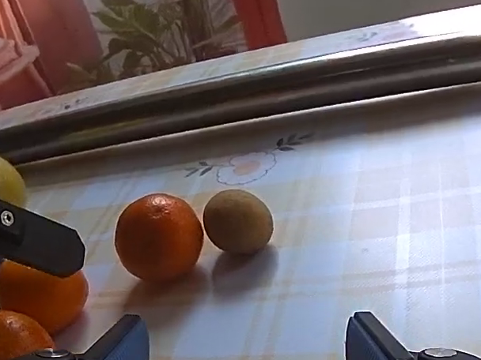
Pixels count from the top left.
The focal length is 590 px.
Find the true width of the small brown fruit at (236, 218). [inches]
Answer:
1.1
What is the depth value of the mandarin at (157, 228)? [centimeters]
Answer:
22.5
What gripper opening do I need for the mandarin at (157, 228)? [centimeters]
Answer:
3.6
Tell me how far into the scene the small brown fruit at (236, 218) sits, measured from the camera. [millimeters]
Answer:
227
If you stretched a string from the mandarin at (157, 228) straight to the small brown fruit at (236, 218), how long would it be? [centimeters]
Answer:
3.1
